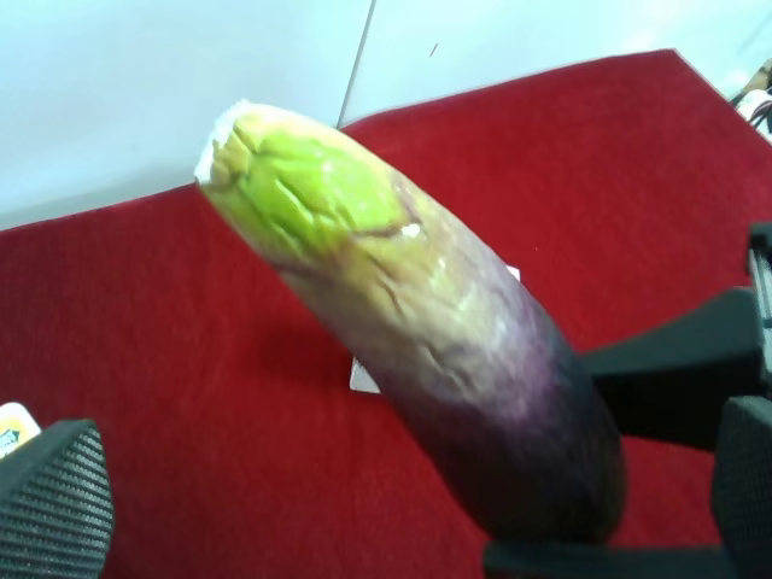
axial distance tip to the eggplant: 3 cm
